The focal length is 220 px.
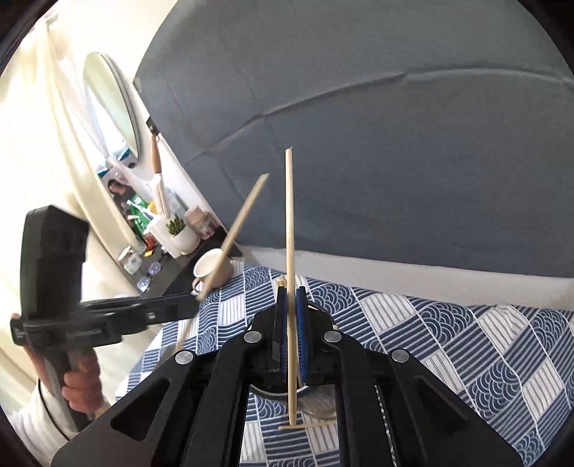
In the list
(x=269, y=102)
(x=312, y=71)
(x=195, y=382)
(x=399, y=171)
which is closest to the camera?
(x=195, y=382)

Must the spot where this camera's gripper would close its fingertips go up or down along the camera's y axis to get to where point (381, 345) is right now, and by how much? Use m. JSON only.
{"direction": "down", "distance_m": 0.123}

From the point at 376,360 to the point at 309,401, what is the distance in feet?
0.46

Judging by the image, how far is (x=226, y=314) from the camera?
0.48 metres

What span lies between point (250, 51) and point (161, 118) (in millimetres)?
351

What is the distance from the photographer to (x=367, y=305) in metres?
0.35

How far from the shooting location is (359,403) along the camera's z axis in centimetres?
4.7

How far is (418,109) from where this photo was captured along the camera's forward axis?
6.96 inches

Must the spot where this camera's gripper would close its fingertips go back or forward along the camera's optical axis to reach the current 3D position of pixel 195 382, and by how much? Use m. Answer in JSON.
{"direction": "back", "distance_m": 0.069}

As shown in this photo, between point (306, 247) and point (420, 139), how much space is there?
0.34 meters

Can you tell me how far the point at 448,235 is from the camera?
10.40 inches

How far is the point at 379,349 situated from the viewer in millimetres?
280

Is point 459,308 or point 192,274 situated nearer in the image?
point 459,308

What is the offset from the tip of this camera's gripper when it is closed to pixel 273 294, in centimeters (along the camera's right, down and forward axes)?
(-3.0, 8.3, 33.8)

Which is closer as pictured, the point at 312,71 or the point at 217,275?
the point at 312,71

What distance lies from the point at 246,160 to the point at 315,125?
17.2cm

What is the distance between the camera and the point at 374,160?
10.19 inches

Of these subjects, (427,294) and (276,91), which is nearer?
(276,91)

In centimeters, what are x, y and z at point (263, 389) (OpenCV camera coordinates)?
(-2.0, 13.1, 16.0)

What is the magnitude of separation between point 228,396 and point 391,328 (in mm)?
316

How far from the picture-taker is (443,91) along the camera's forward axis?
143 millimetres

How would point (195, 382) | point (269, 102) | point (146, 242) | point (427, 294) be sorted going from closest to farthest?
point (195, 382) → point (269, 102) → point (427, 294) → point (146, 242)

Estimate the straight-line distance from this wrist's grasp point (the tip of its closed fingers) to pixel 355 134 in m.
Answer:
0.22

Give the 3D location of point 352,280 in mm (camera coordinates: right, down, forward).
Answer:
(128, 81, 415)

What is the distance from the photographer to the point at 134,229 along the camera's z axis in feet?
3.20

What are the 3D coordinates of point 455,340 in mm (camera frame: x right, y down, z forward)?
(243, 145, 223)

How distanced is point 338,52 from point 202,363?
288mm
